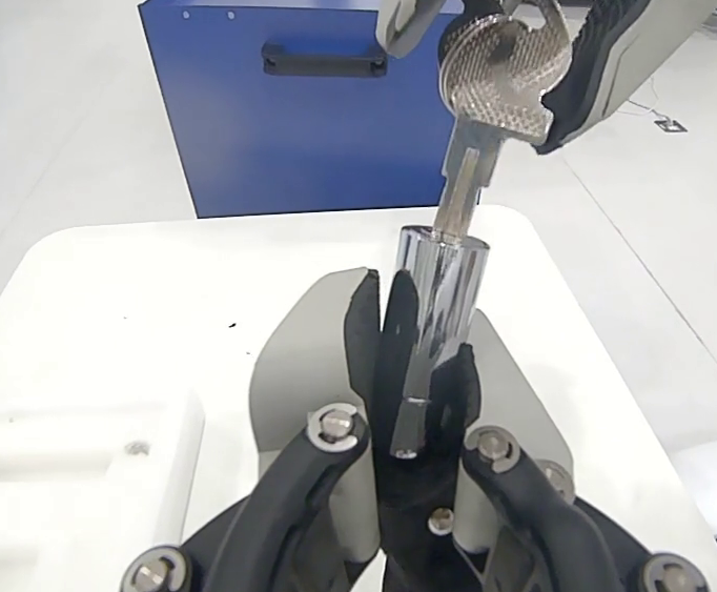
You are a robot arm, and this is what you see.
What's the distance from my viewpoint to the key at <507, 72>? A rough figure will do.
roughly 9 cm
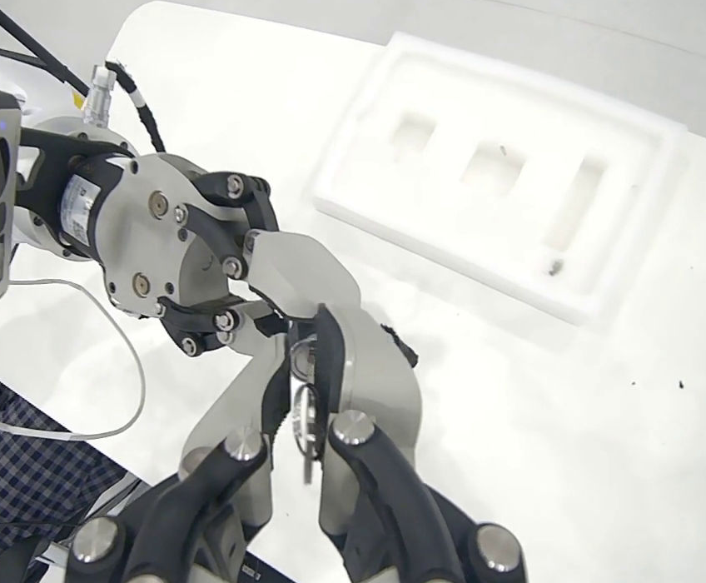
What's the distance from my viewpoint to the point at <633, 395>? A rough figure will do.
roughly 40 cm
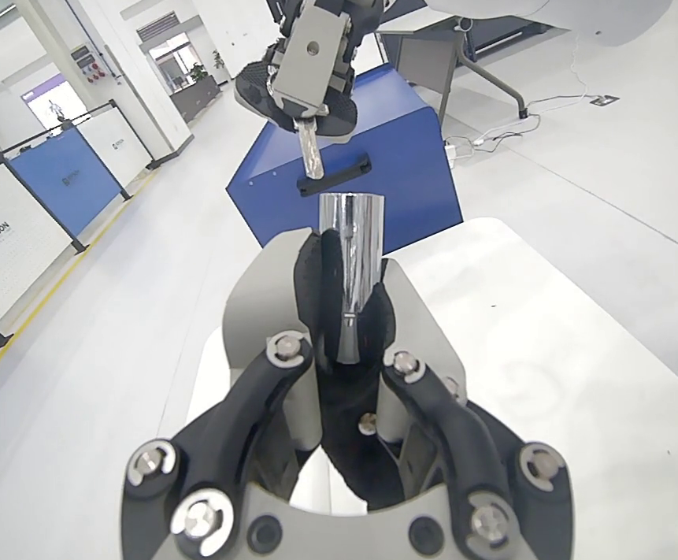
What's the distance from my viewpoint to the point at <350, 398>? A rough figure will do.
roughly 11 cm
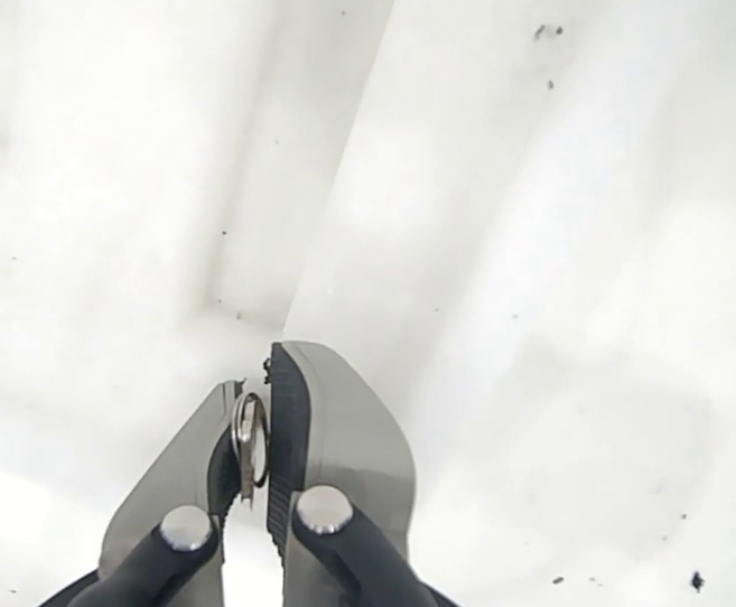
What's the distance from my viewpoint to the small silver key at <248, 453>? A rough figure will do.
roughly 10 cm
